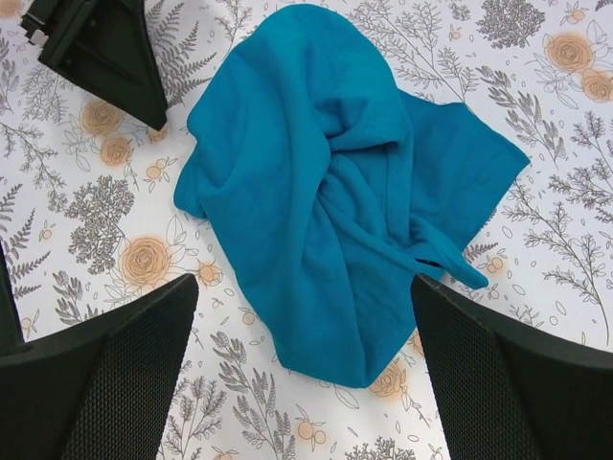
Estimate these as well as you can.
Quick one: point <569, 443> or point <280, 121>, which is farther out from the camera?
Point <280, 121>.
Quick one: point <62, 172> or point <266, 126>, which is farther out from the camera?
Point <62, 172>.
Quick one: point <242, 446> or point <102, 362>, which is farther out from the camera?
Point <242, 446>.
